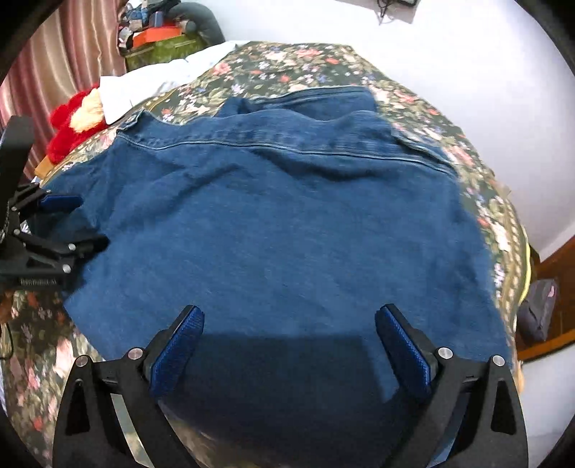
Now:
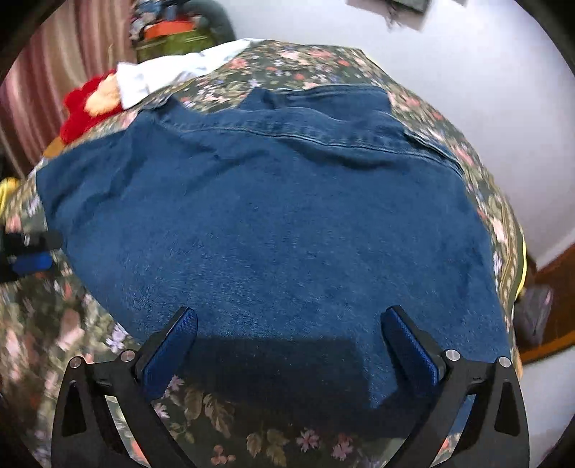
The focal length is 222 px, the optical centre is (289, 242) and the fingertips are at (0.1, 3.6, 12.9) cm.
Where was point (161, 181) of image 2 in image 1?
[140, 204]
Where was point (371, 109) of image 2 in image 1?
[355, 111]
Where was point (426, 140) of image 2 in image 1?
[418, 142]
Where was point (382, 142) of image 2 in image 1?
[367, 147]
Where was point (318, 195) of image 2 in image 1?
[298, 210]
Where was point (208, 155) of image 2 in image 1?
[182, 173]
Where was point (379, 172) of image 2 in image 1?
[364, 181]
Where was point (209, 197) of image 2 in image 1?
[187, 220]
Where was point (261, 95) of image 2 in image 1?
[237, 104]
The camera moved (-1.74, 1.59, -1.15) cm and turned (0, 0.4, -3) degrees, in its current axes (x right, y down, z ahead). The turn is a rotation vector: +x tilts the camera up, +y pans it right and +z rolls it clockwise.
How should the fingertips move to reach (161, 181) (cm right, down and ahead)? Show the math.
Same point in image 1: (140, 204)
Lens distortion: too large to triangulate
Depth by eye: about 18.3 cm
Right of the camera: about -12.5 cm
Down from the camera: about -6.0 cm
From the fingertips = (right, down, depth) - fingertips = (-12.5, -6.0, 18.3) - (0.1, 3.6, 12.9) = (-12.6, -9.6, 5.4) cm
Would closing now pinch that exact spot? no
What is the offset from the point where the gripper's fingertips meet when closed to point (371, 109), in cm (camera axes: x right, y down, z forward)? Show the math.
Same point in image 1: (355, 111)
Lens distortion: too large to triangulate
Depth by eye: about 17.5 cm
Right of the camera: about 7.8 cm
Down from the camera: about -12.9 cm
From the fingertips = (right, down, depth) - fingertips = (7.8, -12.9, 17.5) - (0.1, 3.6, 12.9) = (7.7, -16.5, 4.6) cm
Would closing now pinch that exact spot? no
